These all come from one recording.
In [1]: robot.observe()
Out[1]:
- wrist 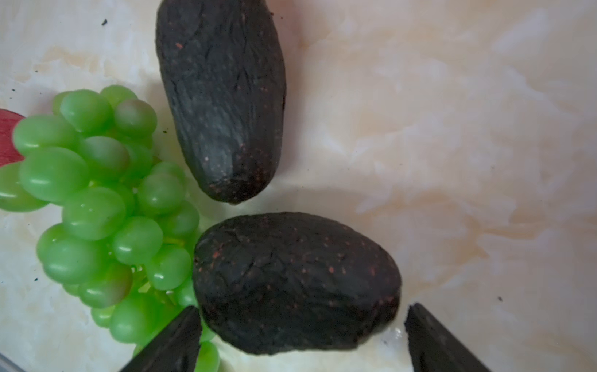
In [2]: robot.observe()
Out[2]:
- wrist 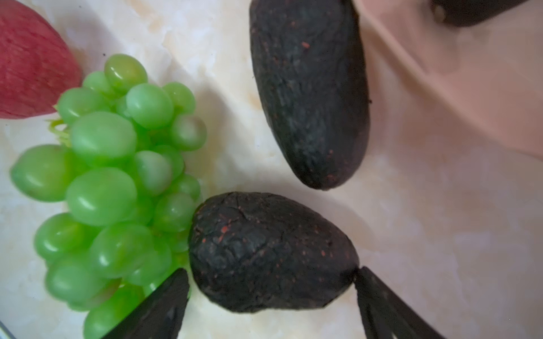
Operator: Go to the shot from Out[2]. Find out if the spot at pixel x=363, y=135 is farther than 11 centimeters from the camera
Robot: nope
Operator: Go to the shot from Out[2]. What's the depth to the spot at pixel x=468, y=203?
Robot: Relative to the camera, the spot at pixel x=468, y=203 sits at a depth of 12.1 centimeters.
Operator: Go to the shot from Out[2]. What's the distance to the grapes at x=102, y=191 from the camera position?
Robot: The depth of the grapes at x=102, y=191 is 6.5 centimeters.
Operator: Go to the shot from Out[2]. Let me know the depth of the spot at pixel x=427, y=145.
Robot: The spot at pixel x=427, y=145 is at a depth of 12.0 centimeters.
